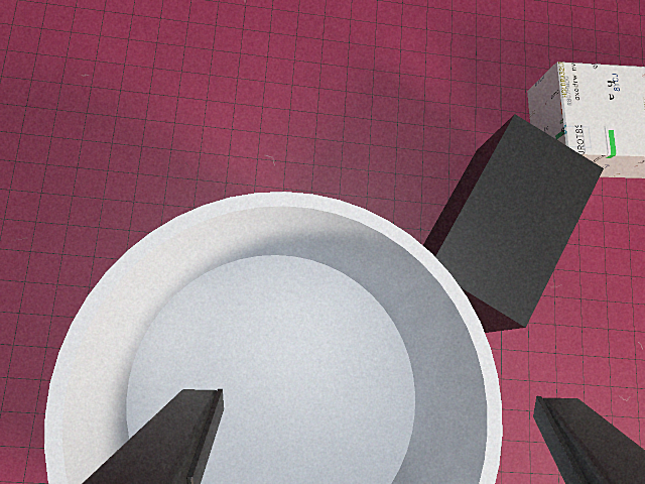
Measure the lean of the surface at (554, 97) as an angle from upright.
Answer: 0 deg.
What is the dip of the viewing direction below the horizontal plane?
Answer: 76 deg.
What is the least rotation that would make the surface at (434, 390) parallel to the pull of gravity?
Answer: 3 deg.
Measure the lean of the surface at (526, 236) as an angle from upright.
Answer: 90 deg.
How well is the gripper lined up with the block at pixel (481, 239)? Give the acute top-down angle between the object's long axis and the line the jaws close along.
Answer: 60 deg.
